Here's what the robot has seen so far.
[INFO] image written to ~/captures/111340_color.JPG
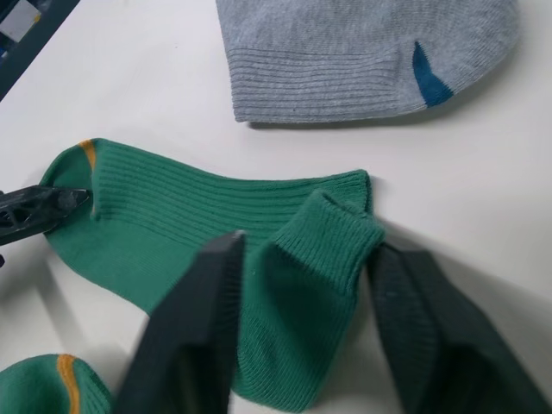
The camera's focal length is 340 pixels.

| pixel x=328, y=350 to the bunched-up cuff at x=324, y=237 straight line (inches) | 1.3 |
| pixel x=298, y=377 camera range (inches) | 3.9 |
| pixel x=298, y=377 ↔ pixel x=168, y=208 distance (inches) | 4.0 |
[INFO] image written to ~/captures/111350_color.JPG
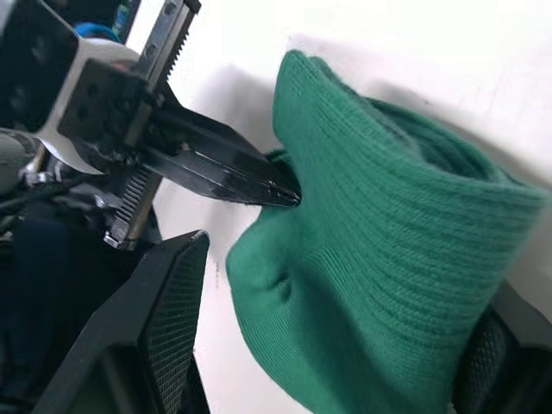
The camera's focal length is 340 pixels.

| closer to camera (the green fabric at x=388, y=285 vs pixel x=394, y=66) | green fabric at x=388, y=285 |
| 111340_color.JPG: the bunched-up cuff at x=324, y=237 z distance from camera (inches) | 3.8 |
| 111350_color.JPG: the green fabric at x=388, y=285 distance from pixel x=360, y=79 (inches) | 4.2 |
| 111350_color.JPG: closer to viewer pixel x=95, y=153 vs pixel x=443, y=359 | pixel x=443, y=359 |
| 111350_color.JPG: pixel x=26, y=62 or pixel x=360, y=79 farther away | pixel x=360, y=79 |
